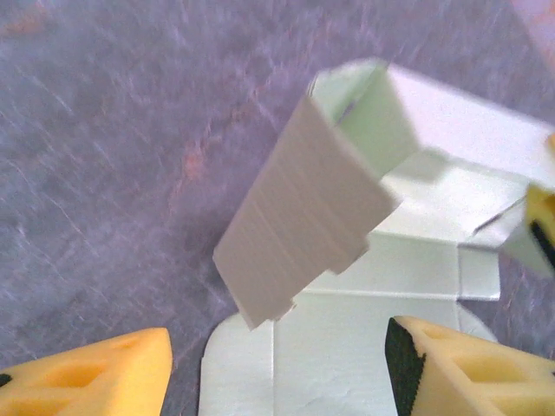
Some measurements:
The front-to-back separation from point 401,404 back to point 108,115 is 82 mm.
